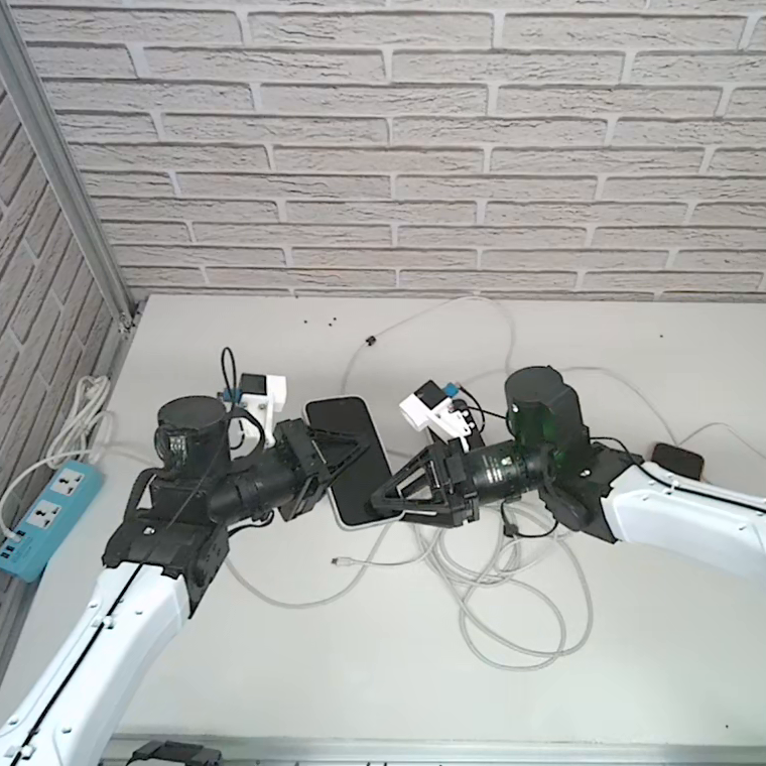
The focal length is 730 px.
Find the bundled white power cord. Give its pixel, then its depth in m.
(82, 434), 1.087 m
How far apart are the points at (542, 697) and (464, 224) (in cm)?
67.5
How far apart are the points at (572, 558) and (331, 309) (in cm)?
58.1
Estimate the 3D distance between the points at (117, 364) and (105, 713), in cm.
83.3
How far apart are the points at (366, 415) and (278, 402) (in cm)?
9.5
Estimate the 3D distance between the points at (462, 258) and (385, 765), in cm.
73.0
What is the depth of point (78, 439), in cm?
107.8
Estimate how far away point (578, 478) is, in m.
0.68
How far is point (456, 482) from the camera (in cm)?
69.8
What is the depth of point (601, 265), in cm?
119.4
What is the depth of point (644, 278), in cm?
121.3
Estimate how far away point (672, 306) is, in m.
1.25
